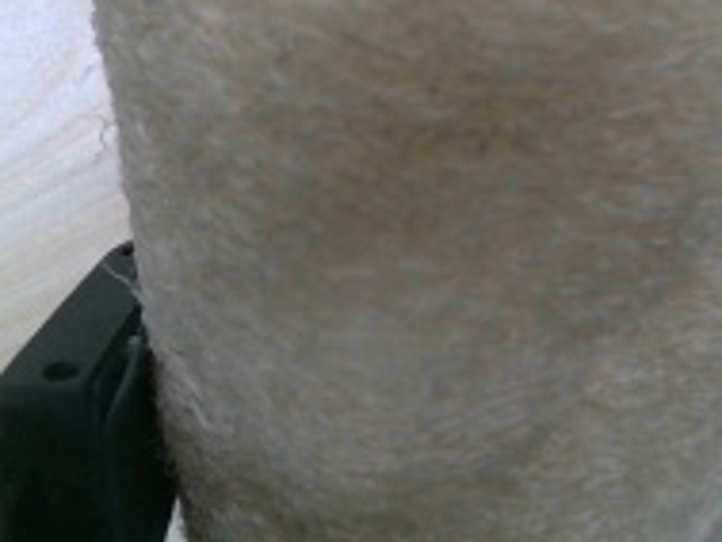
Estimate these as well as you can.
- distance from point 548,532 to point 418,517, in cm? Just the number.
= 1.0
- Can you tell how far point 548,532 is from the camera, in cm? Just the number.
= 6.6
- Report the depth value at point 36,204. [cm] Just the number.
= 18.6
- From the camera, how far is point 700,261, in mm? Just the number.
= 55
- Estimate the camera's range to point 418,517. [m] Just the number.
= 0.065
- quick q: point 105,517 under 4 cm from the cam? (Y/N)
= N.
